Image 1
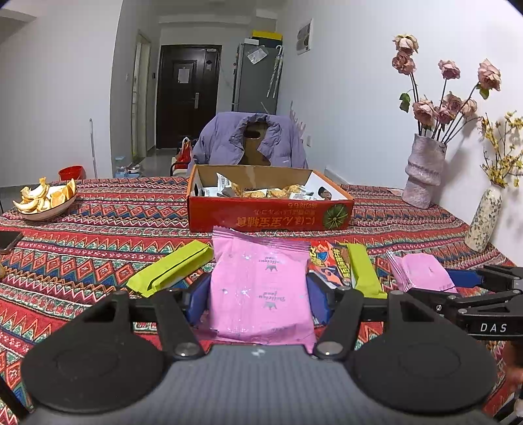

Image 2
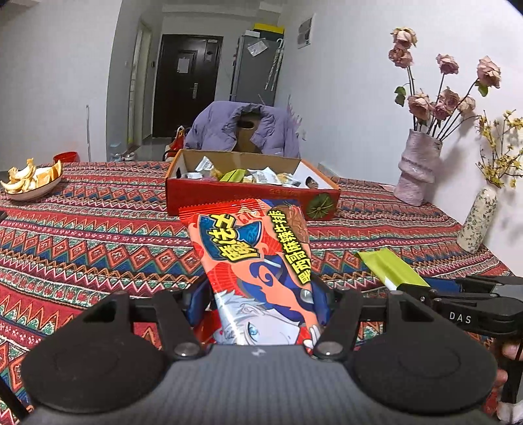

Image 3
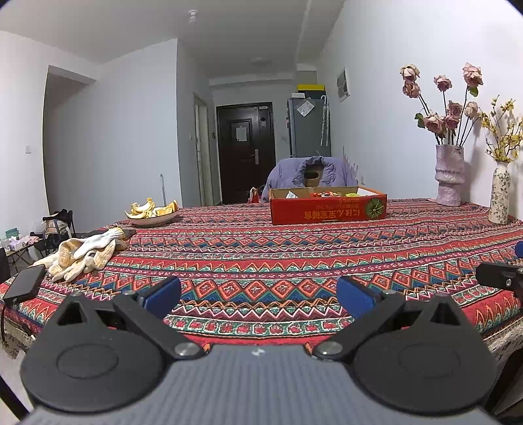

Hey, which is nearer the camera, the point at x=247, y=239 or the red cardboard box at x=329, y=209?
The point at x=247, y=239.

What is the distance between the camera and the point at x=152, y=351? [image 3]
5.4 centimetres.

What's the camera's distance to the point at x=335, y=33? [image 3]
211.6 centimetres.

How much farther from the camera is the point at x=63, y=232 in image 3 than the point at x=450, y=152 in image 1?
107.1 centimetres.

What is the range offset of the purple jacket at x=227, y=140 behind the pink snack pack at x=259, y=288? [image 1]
110.4 centimetres.

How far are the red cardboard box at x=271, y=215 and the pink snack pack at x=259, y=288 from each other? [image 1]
31.5 centimetres.

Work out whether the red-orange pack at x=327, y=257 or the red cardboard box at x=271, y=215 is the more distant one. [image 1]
The red cardboard box.

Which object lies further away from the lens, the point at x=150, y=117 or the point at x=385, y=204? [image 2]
The point at x=150, y=117.

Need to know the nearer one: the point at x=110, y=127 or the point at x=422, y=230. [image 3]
The point at x=422, y=230.

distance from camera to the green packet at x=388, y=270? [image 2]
23.7 centimetres.

